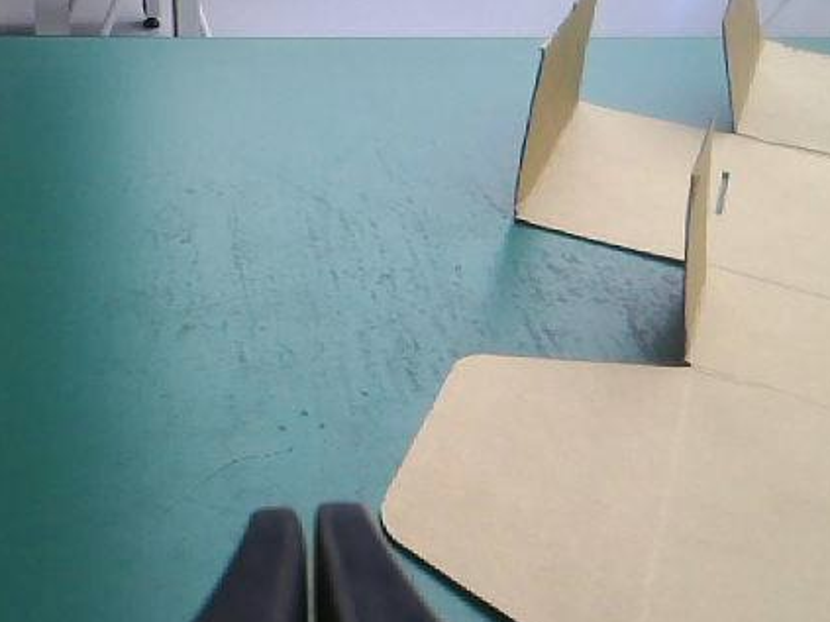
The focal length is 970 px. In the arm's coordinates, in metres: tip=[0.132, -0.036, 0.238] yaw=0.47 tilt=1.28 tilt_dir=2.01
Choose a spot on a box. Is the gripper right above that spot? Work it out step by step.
Box: at (721, 546)
Going straight down, the gripper lands: below the picture
Gap right in the picture ~ 0.173 m
Gap up in the picture ~ 0.160 m
Picture right, in the arm's axes = (cos(yaw), sin(yaw)) = (cos(0.47), sin(0.47)) = (0.892, 0.453)
Picture up, in the arm's axes = (-sin(yaw), cos(yaw)) = (-0.453, 0.892)
Move = gap right * picture right + gap up * picture up = 0.173 * (0.892, 0.453) + 0.160 * (-0.453, 0.892) = (0.082, 0.221) m
Goal = tip + move = (0.132, -0.036) + (0.082, 0.221) = (0.214, 0.185) m
Distance to move = sqrt(0.082**2 + 0.221**2) = 0.236 m
Lined up (within 0.02 m)? 0.236 >= 0.02, so no
